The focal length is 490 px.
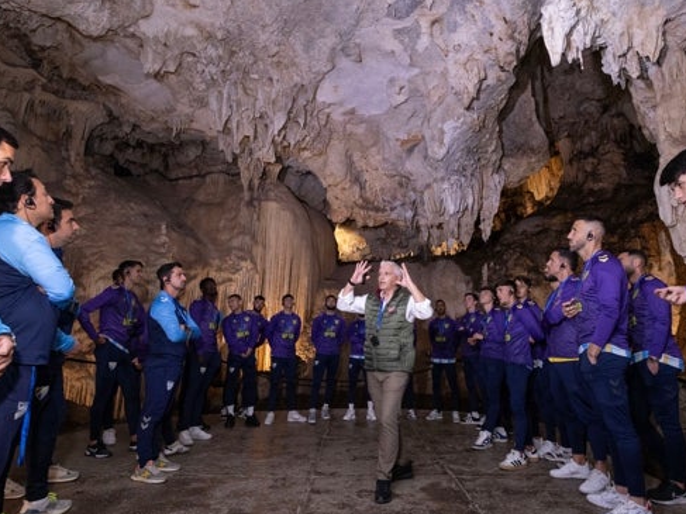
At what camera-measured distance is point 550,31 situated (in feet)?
16.9

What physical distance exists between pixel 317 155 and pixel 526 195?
7.36 m

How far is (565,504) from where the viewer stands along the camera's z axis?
137 inches

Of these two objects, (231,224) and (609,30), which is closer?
(609,30)

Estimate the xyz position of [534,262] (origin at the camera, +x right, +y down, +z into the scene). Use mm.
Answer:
(4863, 144, 12414)

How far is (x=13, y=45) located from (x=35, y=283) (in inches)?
297

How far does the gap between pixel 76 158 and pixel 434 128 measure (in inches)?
279

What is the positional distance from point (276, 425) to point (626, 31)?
20.8ft

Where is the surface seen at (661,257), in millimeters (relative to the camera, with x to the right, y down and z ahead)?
(7036, 1, 10770)

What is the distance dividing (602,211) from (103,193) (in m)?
11.7

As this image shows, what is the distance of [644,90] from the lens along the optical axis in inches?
237

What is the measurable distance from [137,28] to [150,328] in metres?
4.97

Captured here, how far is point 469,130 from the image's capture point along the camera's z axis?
8.09 metres

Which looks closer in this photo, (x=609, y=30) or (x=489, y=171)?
(x=609, y=30)

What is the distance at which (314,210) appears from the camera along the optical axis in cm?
1333

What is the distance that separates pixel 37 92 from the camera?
916 centimetres

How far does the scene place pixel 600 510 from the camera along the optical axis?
3.36 m

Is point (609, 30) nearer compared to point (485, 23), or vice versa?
point (609, 30)

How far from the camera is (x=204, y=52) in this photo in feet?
24.6

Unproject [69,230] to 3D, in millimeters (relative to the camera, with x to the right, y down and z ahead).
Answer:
(-1939, -190, 3533)

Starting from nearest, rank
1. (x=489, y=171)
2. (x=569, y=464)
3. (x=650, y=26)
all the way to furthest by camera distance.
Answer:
(x=569, y=464) < (x=650, y=26) < (x=489, y=171)

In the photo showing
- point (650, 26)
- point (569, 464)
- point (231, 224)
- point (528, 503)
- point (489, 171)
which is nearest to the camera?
point (528, 503)

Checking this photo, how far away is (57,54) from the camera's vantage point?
8.18 meters
